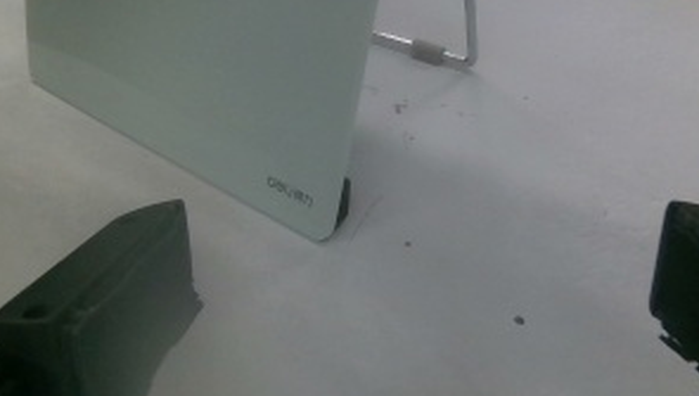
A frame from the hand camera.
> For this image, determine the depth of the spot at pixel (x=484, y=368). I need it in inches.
The spot at pixel (x=484, y=368) sits about 5.9 inches away.
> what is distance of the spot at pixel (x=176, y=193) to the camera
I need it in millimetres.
I'd estimate 214 millimetres.
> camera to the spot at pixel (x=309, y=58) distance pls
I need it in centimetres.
I'd estimate 16.8 centimetres.
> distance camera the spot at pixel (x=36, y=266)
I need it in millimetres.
Maybe 188 millimetres.
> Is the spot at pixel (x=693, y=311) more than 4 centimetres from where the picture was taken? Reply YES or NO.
YES.
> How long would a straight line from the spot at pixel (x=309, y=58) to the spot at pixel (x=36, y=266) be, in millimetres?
Best guess: 122 millimetres.
